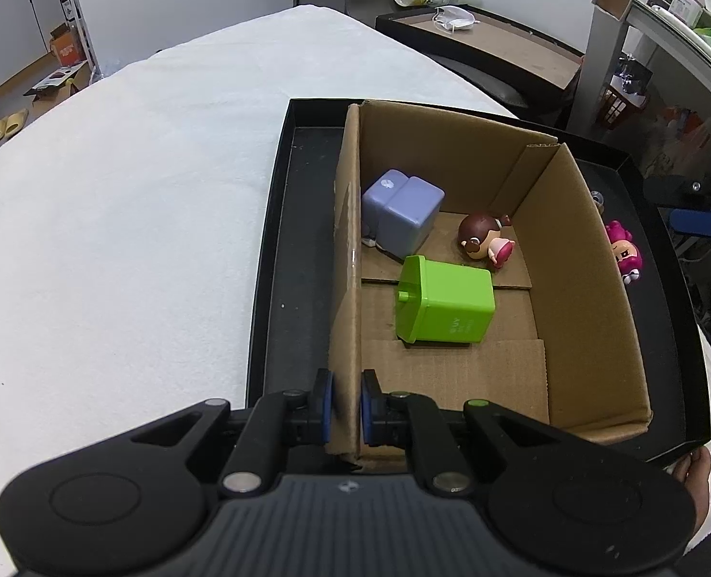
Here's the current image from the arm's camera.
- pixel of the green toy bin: (443, 306)
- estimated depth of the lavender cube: 217 millimeters
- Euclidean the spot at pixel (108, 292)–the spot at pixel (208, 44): 431 millimeters
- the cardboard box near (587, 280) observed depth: 180 millimeters
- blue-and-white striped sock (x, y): Can't see any blue-and-white striped sock
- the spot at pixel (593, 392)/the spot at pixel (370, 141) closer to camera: The spot at pixel (593, 392)
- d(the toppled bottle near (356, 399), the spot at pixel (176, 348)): Not in this picture
